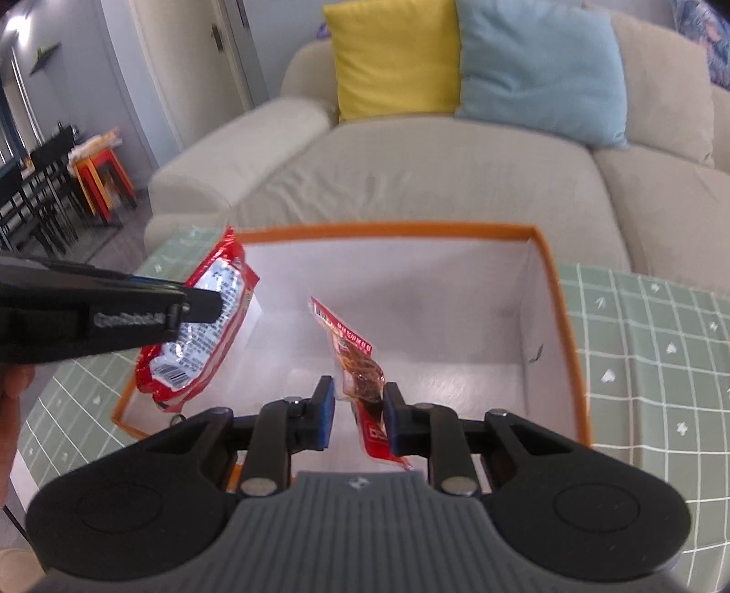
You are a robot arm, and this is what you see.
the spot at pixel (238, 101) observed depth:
240 cm.
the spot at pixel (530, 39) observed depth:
56 cm.
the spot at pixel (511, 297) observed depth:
31 cm.
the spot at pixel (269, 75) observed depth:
124 cm.
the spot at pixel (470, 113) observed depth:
73 cm.
